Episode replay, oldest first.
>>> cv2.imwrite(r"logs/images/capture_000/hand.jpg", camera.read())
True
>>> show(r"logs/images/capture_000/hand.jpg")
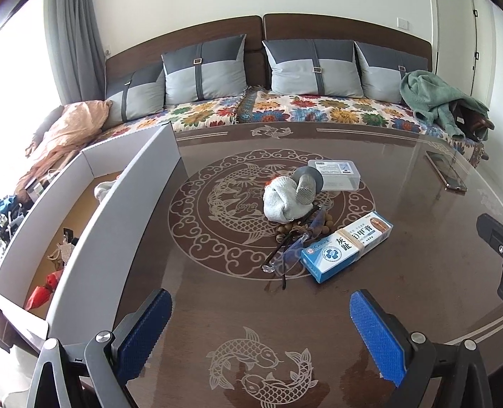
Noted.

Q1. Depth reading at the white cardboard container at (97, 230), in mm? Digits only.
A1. 231

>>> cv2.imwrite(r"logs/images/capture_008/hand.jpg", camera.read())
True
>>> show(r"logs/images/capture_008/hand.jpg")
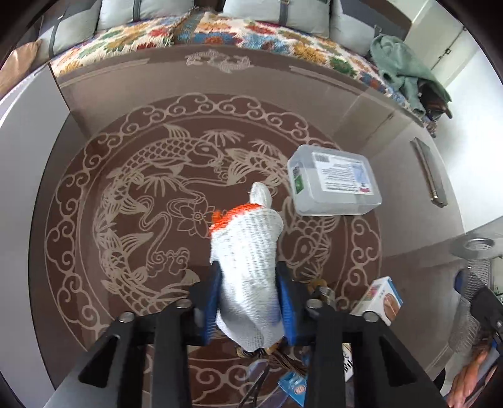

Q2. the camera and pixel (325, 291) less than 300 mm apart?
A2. yes

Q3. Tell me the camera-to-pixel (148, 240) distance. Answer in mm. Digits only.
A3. 143

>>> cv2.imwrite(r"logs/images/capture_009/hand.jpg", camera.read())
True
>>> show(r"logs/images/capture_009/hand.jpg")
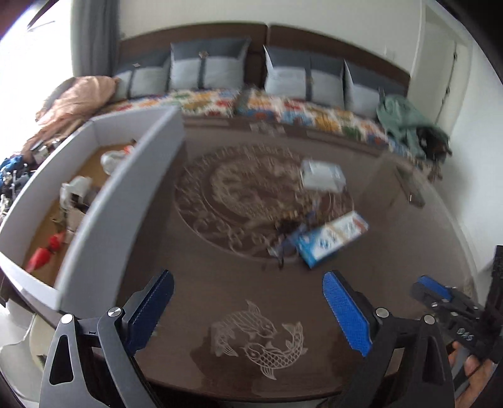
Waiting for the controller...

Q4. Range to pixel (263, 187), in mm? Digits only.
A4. 372

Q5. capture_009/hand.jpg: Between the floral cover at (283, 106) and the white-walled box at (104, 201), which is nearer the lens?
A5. white-walled box

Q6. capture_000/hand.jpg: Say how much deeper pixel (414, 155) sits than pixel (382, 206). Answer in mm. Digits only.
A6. 131

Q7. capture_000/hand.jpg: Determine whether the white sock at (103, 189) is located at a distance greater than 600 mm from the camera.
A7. no

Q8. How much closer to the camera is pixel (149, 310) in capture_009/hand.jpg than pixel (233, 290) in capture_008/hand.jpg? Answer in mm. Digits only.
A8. 21

